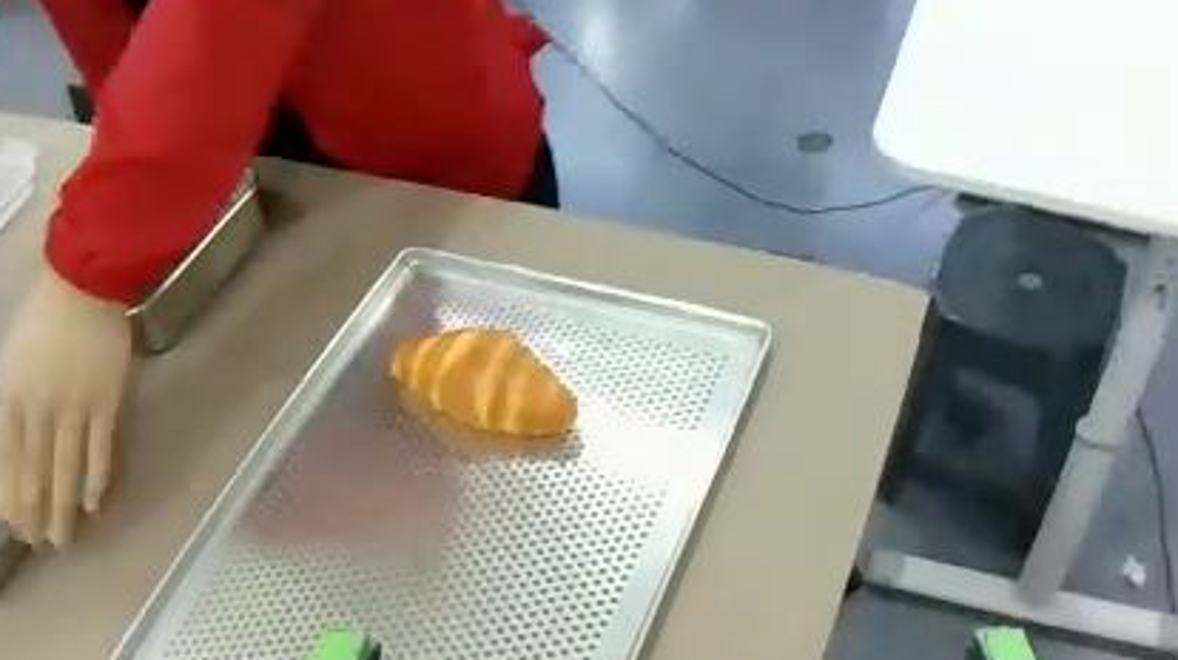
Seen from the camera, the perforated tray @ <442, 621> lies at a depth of 0.590 m.
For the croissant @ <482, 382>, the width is 0.072 m.
